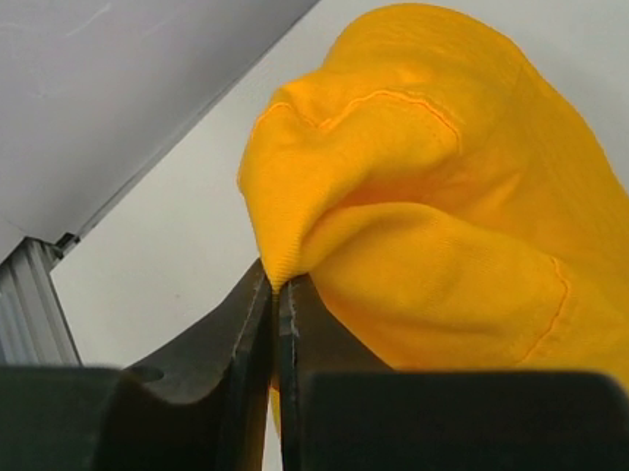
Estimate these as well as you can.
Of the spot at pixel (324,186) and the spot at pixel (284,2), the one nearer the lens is the spot at pixel (324,186).
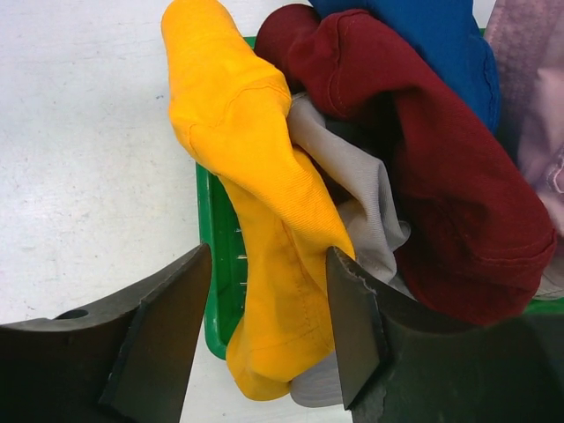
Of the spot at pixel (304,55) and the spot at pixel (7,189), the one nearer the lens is the spot at pixel (304,55).
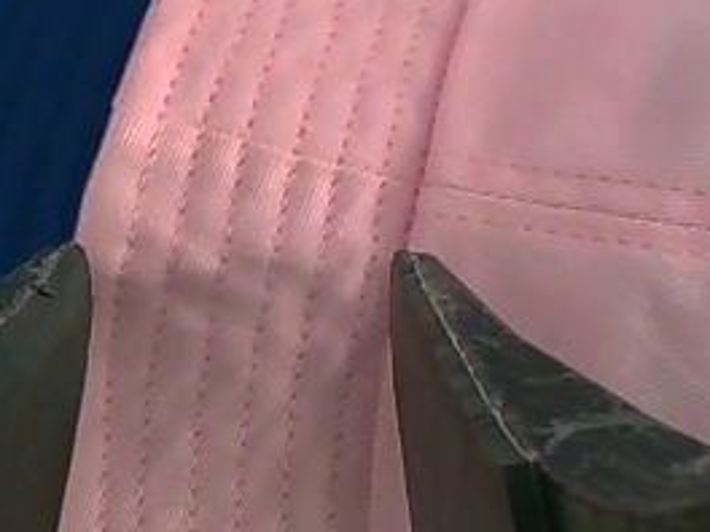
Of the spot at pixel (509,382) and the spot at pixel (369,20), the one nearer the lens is the spot at pixel (509,382).
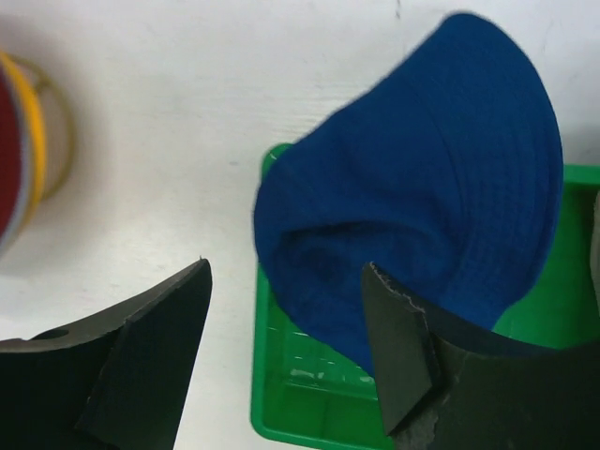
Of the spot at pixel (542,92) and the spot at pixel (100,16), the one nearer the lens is the spot at pixel (542,92).
